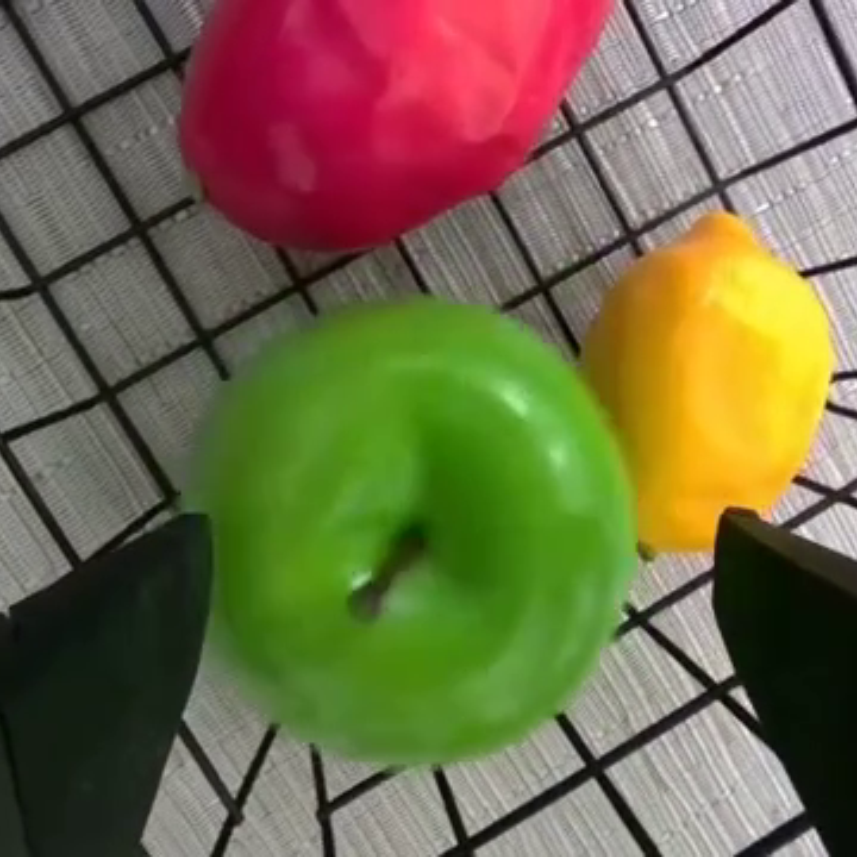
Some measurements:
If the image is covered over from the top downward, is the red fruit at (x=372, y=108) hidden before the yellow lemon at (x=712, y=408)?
Yes
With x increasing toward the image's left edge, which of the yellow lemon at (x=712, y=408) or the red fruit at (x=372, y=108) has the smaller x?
The yellow lemon
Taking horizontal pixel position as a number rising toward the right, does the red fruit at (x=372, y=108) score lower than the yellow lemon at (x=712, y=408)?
Yes
